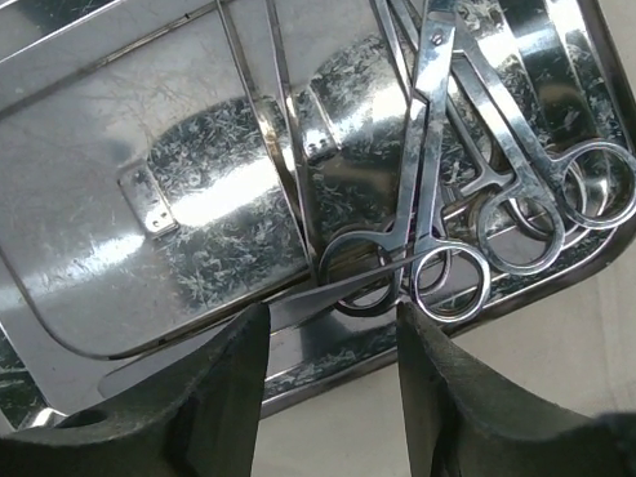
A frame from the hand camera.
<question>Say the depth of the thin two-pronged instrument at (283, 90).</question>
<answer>~0.159 m.</answer>
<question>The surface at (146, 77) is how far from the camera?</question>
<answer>~0.164 m.</answer>
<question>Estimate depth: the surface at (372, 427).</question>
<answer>~0.182 m.</answer>
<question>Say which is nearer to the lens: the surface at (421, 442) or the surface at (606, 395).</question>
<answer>The surface at (421, 442).</answer>
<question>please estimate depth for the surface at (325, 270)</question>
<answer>~0.169 m.</answer>
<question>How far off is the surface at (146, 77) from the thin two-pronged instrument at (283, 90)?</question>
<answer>~0.044 m.</answer>
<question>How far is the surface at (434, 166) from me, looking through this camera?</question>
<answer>~0.157 m.</answer>
